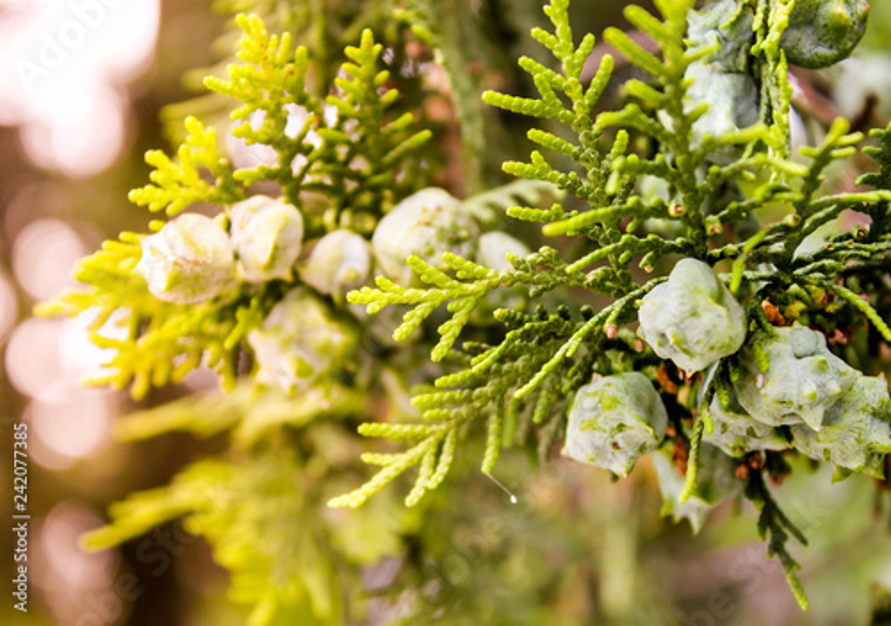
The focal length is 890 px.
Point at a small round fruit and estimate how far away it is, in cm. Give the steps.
Pixel: (792, 378)
Endpoints: (735, 384), (856, 373)
Span in the image = sqrt((856 - 735)^2 + (384 - 373)^2) = 121 px
True span: about 1.6 cm
Depth = focal length * true span / span in the image = 890 * 1.6 / 121 = 11.8 cm
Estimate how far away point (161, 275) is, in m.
0.135
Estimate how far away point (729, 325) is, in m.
0.116
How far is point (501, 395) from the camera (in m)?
0.138
